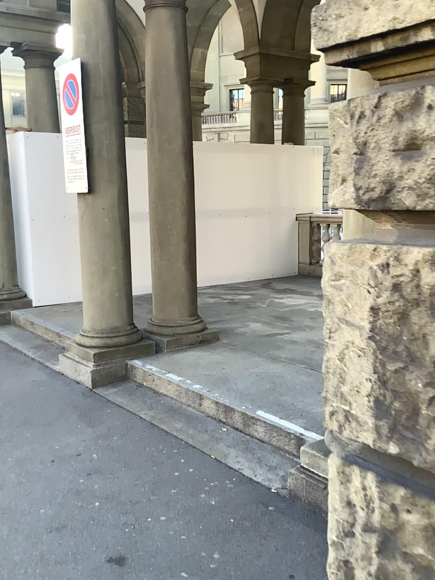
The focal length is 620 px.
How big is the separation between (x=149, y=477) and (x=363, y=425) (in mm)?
2219

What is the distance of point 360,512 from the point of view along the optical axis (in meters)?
1.43

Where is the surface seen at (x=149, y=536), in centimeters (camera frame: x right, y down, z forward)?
(-30, 110, 278)

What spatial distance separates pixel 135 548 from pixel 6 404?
2.32 metres

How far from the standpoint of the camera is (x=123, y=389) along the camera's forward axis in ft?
16.2

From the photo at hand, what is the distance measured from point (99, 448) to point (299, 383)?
139 cm

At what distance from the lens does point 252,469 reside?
11.3 feet

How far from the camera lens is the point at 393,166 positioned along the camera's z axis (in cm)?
125

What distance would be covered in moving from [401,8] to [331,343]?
705 millimetres

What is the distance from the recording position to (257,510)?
299 centimetres

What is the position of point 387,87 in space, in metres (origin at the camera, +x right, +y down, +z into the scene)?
(0.35, -0.42, 1.28)

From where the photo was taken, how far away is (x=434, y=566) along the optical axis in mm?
1277

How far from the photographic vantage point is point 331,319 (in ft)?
4.63

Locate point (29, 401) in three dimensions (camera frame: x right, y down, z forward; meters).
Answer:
(-1.41, 0.84, 4.70)

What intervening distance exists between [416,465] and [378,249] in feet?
1.51

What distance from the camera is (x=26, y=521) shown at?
294 cm

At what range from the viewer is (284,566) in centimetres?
253
